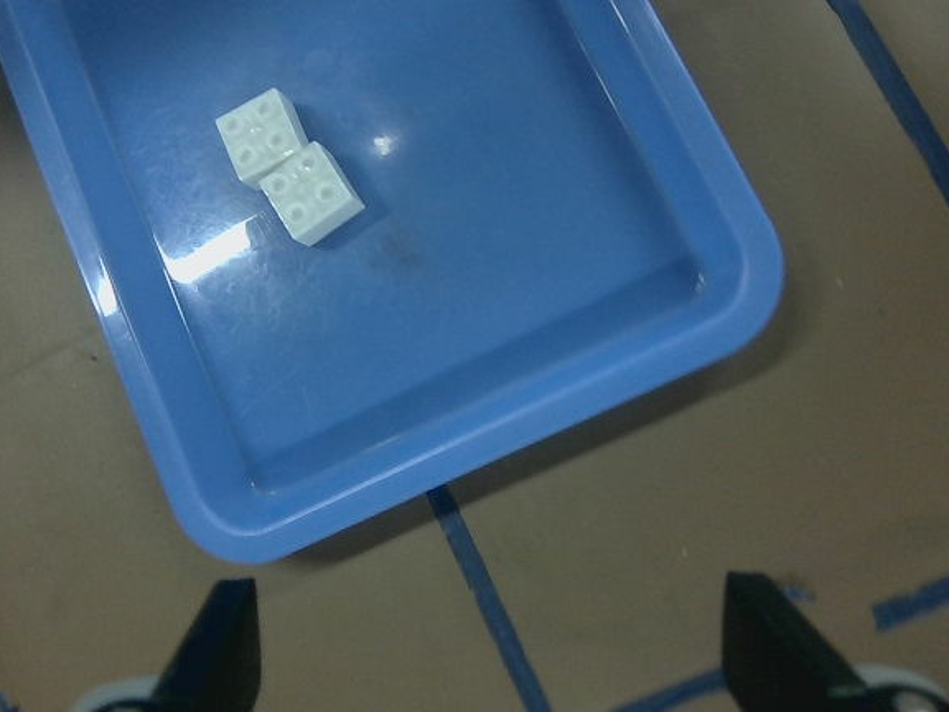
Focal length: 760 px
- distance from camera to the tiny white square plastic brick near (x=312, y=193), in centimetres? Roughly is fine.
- 33 cm
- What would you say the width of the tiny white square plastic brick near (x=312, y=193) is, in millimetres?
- 33 mm
